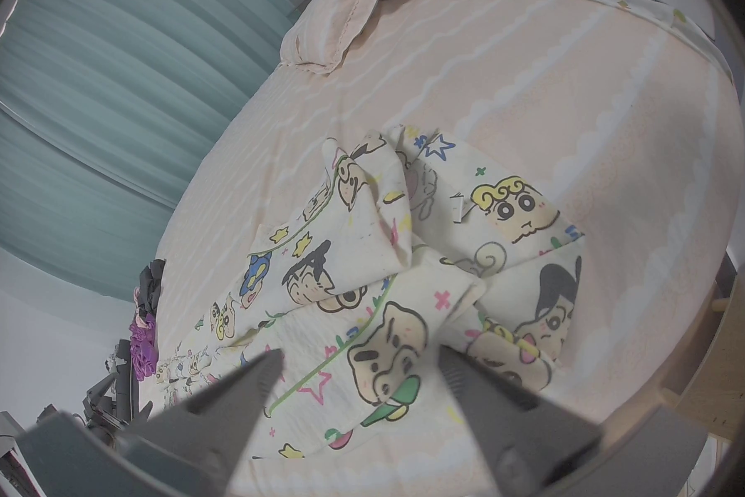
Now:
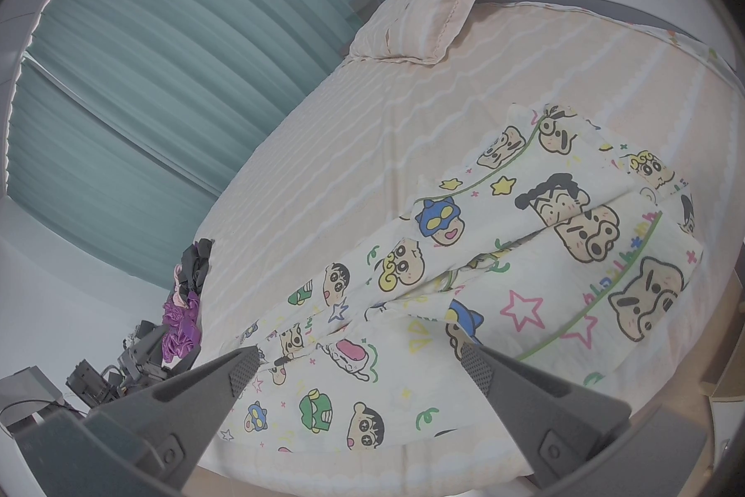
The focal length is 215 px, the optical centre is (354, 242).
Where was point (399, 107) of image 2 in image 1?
[286, 130]
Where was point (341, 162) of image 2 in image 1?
[238, 193]
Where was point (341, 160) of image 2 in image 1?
[239, 191]
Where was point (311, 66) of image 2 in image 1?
[255, 69]
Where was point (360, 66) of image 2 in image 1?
[284, 73]
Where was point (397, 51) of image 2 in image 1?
[305, 58]
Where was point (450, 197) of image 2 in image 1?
[271, 252]
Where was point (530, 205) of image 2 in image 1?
[287, 282]
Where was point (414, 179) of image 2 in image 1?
[269, 221]
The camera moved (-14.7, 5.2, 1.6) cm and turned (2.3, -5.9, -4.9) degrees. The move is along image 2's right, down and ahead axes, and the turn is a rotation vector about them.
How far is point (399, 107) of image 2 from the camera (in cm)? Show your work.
Same point in image 1: (286, 130)
Lens distortion: too large to triangulate
Depth ~ 34.3 cm
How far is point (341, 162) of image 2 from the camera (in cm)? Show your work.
Same point in image 1: (238, 193)
Lens distortion: too large to triangulate
Depth ~ 38.0 cm
